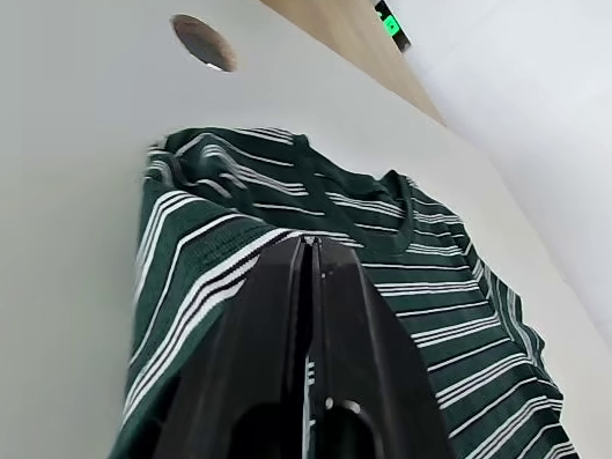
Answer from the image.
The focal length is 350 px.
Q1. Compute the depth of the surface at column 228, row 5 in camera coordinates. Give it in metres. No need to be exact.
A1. I'd estimate 0.31 m.

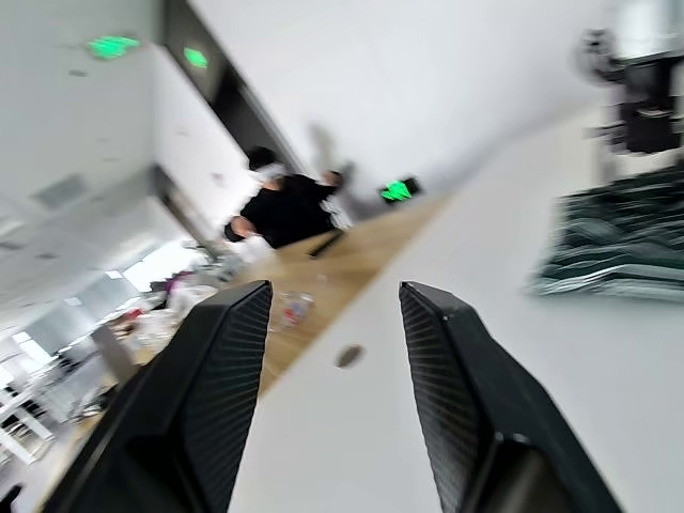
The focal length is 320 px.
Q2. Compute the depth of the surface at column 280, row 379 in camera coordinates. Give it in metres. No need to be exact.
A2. I'd estimate 0.59 m.

